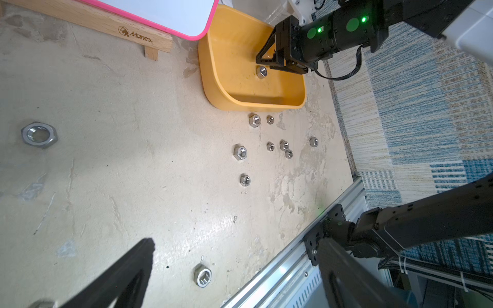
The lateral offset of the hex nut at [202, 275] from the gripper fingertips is 6 cm left.
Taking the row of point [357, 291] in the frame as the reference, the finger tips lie above it.
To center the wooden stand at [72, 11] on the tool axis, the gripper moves 17 cm left and 13 cm up.
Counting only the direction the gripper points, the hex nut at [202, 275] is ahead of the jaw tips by 9 cm.
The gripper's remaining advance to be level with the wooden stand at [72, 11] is 15 cm.
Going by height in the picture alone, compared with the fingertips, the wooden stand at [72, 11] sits higher.
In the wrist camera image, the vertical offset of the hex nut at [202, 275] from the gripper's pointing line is 20 cm down.
